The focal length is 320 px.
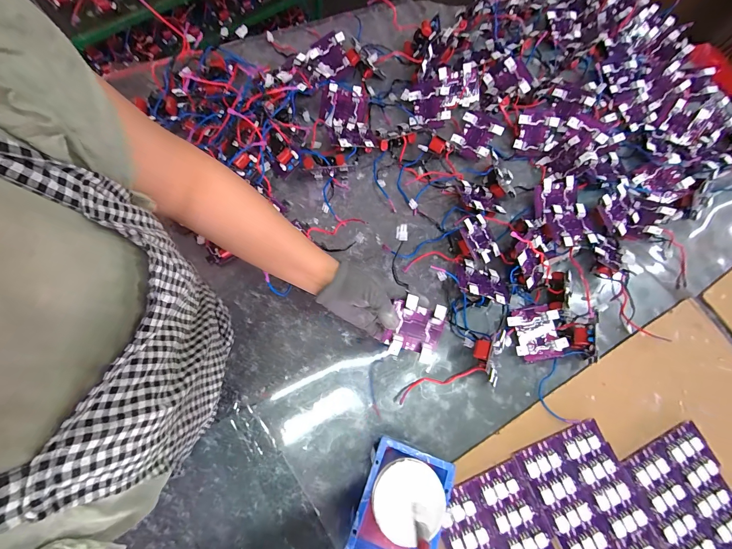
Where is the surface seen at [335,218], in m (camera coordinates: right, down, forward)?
(-0.061, -0.111, 0.631)

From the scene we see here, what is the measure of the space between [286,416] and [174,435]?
0.868 feet

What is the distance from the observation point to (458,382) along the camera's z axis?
56.5cm

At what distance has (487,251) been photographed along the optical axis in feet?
1.93

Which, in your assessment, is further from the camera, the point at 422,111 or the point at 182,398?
the point at 422,111

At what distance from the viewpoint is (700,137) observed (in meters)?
0.72

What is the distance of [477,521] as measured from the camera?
0.49 m

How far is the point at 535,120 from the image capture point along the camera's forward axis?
678mm

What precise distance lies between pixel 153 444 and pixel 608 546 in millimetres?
657

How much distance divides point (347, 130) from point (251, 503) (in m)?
0.69

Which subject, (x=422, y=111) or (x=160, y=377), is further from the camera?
(x=422, y=111)

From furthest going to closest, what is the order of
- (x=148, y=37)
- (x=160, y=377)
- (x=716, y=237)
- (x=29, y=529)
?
1. (x=148, y=37)
2. (x=716, y=237)
3. (x=160, y=377)
4. (x=29, y=529)

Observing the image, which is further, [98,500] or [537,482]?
[537,482]

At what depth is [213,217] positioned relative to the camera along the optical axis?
37.1cm

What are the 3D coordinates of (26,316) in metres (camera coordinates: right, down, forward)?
(-0.184, 0.023, 0.171)

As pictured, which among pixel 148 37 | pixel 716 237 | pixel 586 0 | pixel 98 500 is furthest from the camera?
pixel 148 37

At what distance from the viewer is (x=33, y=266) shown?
0.17 meters

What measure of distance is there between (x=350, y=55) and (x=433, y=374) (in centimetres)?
66.6

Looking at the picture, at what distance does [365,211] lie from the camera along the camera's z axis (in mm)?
640

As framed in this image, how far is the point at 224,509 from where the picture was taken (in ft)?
1.58

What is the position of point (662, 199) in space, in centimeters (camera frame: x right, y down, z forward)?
(62.4, -15.9, 66.7)

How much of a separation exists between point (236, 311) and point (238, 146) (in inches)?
11.90

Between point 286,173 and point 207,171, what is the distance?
0.991ft
